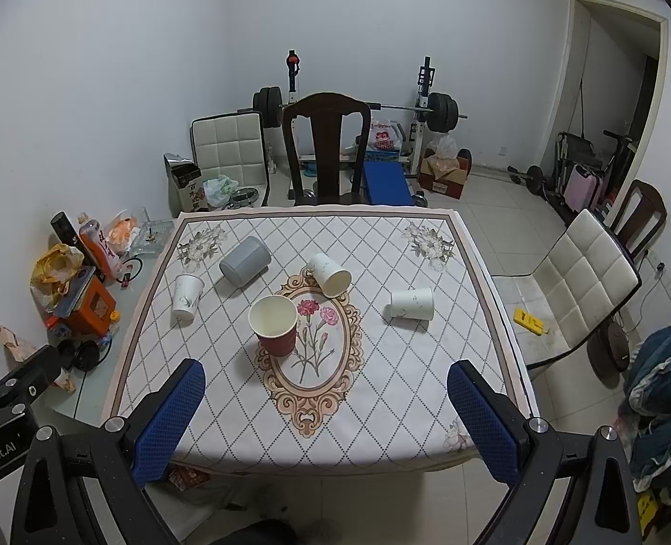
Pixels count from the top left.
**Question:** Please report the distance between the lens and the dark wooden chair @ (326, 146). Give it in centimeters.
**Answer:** 131.5 centimeters

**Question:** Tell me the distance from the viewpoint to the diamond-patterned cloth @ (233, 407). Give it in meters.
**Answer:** 0.474 meters

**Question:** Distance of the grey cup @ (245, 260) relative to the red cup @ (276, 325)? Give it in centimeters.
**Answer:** 20.8 centimeters

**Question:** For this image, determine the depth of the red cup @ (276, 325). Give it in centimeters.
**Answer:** 49.1 centimeters

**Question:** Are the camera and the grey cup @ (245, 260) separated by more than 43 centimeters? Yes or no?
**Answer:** Yes

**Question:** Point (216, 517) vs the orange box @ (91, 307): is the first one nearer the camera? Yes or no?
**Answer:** No

